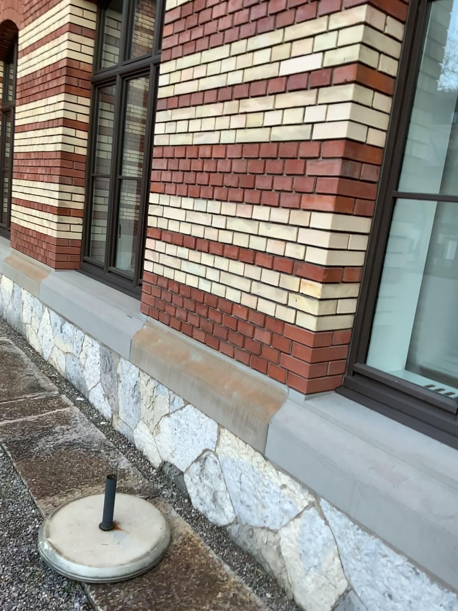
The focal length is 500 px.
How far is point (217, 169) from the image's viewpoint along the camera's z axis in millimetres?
2633

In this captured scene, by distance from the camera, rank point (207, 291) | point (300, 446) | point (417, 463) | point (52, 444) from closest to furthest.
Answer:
point (417, 463) → point (300, 446) → point (207, 291) → point (52, 444)

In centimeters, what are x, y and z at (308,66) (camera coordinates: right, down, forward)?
(33, -97, 212)

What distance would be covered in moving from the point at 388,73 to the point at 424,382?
125 centimetres

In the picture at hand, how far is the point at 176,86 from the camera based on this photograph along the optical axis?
2.94m

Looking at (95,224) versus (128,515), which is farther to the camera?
(95,224)

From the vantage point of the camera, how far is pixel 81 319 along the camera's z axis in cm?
397

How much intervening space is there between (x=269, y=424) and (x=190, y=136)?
1.63 meters

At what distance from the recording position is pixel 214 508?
8.44 ft

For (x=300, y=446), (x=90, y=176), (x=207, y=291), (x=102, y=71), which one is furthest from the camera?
(x=90, y=176)

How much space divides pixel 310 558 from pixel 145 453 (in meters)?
1.38

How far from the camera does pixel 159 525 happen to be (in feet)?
7.79

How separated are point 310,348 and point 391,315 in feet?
1.98

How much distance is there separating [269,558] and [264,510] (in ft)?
0.70

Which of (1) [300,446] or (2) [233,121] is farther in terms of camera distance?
(2) [233,121]

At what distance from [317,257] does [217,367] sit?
82 centimetres

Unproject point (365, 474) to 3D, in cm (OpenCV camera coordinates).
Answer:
(49, 63, 179)

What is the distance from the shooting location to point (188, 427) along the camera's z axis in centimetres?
277

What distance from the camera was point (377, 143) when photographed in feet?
6.66

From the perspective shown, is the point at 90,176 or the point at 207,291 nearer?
the point at 207,291

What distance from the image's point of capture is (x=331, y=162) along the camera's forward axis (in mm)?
2059

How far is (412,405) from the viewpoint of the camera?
6.68ft

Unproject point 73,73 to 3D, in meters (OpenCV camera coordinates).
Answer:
(-1.38, -2.02, 4.53)
